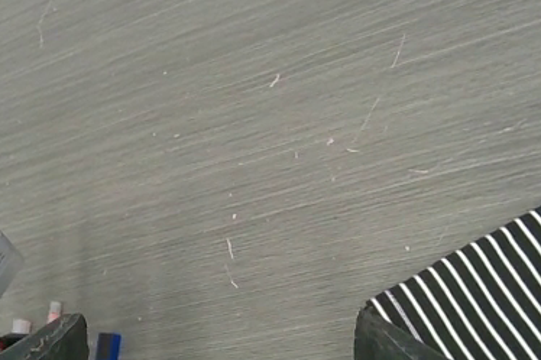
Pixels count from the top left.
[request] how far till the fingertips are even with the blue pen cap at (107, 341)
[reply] roughly 139mm
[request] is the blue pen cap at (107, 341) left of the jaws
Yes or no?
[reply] yes
